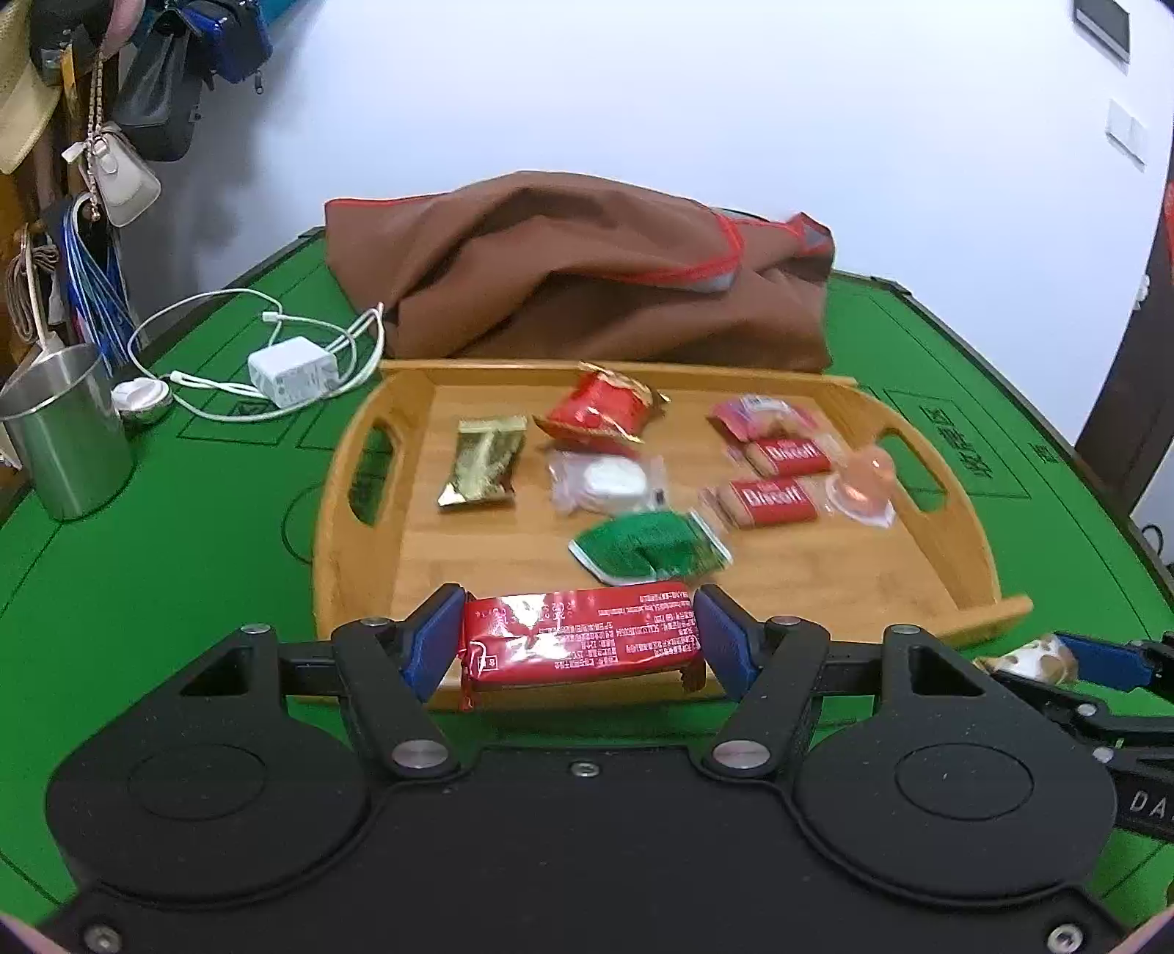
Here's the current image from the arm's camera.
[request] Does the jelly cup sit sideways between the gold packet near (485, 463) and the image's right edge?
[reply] yes
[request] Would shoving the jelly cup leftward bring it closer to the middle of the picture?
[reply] yes
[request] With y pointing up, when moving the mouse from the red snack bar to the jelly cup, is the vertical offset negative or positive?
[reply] positive
